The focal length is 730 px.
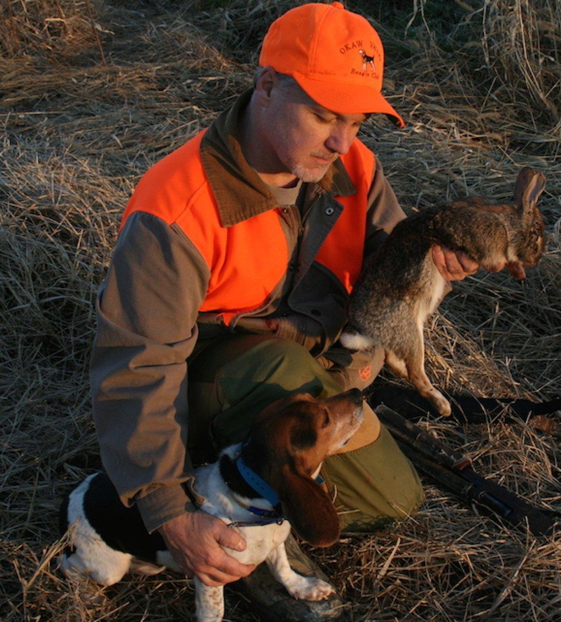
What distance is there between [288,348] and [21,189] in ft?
9.02

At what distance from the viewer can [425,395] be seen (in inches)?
141

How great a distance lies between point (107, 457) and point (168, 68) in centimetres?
518

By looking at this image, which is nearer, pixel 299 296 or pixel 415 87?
pixel 299 296

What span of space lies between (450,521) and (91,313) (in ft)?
7.79

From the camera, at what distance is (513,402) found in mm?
3867

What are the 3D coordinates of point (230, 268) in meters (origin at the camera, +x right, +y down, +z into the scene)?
(-0.21, -0.18, 3.01)

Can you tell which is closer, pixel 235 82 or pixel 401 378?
pixel 401 378

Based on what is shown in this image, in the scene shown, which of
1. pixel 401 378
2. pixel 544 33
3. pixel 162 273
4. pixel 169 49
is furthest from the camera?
pixel 169 49

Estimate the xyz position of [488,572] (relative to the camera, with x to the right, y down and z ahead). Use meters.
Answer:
(0.89, 1.11, 3.09)

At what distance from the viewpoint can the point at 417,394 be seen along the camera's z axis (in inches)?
158

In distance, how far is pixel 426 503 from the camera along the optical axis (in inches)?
138

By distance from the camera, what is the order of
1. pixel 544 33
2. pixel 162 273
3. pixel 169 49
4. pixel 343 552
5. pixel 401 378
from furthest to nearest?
pixel 169 49
pixel 544 33
pixel 401 378
pixel 343 552
pixel 162 273

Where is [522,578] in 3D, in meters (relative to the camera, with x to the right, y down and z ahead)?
(1.00, 1.10, 2.99)

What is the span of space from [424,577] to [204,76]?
5.16m

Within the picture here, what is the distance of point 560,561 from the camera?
3051mm

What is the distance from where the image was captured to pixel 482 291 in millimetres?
4793

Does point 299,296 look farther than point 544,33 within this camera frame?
No

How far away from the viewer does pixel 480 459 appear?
3748mm

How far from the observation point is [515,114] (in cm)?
596

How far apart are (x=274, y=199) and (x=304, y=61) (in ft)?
1.90

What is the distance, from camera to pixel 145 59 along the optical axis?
7254 millimetres

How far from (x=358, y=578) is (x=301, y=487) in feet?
3.10
